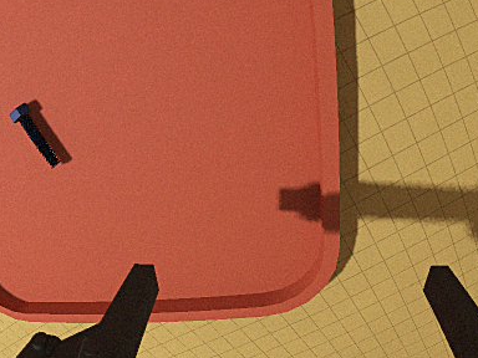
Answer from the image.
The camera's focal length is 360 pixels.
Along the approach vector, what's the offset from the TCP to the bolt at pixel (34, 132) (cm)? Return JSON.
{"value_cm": 5.0}

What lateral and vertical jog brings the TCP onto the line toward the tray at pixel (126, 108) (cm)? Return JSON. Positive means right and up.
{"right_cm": -6.6, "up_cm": 4.1}

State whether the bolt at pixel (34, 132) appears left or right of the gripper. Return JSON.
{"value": "left"}

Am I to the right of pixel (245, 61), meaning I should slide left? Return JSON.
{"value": true}

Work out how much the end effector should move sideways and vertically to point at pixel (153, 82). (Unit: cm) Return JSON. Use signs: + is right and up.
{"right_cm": -5.3, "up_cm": 5.1}

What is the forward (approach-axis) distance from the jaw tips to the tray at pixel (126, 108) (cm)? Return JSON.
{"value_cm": 5.7}

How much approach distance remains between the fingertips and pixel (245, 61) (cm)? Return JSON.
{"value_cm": 5.8}

